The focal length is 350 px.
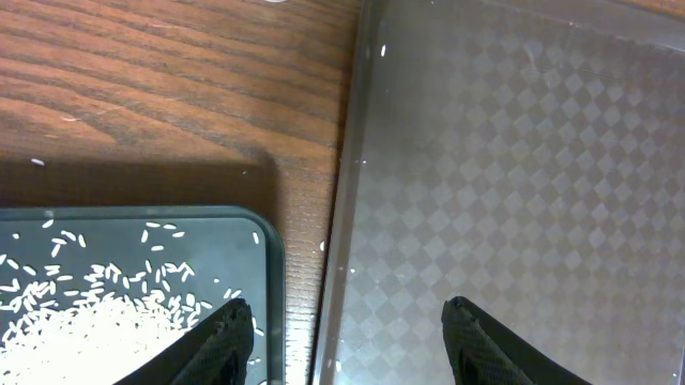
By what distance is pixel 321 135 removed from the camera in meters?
0.211

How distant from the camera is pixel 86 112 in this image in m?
0.186

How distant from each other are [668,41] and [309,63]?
0.270m

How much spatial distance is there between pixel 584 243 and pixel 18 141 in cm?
35.5

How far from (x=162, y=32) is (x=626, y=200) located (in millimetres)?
330

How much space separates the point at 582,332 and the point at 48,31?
1.255ft

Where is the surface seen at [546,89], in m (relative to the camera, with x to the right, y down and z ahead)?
(0.139, -0.072, 0.239)

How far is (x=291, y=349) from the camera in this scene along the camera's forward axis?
0.211m

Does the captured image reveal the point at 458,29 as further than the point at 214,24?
Yes

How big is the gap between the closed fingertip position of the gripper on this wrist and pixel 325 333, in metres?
0.128

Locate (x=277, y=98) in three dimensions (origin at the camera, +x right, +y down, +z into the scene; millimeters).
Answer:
(-40, -56, 206)

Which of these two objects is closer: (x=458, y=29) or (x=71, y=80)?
(x=71, y=80)

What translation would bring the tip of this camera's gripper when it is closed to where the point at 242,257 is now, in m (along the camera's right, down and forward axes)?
(-0.059, 0.003, 0.106)

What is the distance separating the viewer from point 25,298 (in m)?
0.179

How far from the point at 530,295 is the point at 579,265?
45 mm

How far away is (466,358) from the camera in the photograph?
78 mm

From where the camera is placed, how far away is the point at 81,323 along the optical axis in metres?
0.185

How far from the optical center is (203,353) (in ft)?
0.232

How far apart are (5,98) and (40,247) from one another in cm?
7.9

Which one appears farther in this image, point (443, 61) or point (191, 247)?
point (443, 61)

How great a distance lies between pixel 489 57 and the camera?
230mm

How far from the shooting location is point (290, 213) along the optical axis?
0.209 m

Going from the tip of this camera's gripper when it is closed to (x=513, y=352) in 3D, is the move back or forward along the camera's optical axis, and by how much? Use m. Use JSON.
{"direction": "back", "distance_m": 0.034}

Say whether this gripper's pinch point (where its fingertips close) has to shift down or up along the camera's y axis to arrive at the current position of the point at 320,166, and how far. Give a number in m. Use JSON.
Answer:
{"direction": "up", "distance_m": 0.050}

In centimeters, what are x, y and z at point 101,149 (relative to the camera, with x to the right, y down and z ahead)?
(-13.4, -2.4, 18.8)
